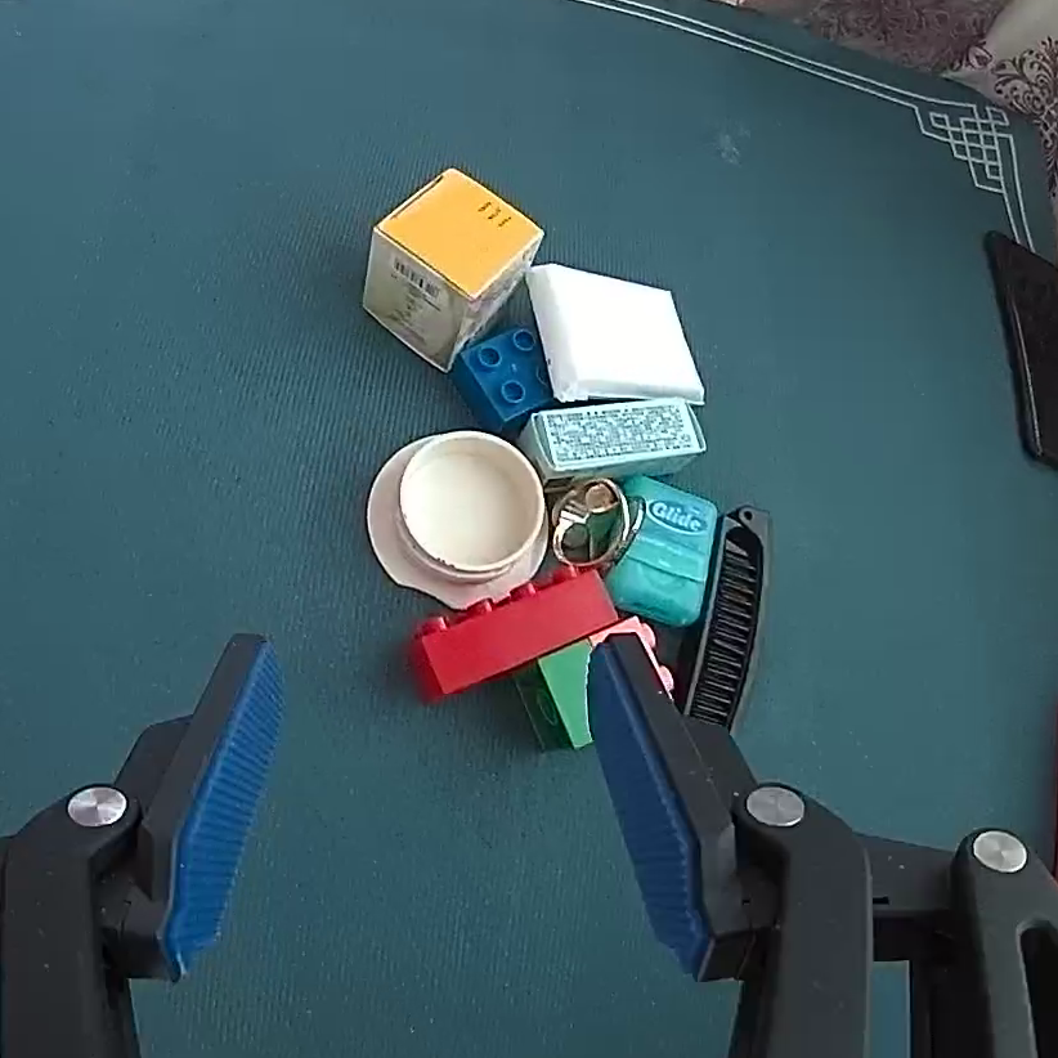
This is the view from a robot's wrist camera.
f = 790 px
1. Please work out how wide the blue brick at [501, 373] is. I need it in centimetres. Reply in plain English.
The blue brick at [501, 373] measures 3.3cm across.
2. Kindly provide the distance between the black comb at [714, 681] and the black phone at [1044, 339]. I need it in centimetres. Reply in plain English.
Measured point to point, the black comb at [714, 681] and the black phone at [1044, 339] are 33.5cm apart.
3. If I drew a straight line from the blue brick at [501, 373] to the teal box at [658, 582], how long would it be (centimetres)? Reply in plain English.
Taking depth into account, the blue brick at [501, 373] and the teal box at [658, 582] are 9.3cm apart.
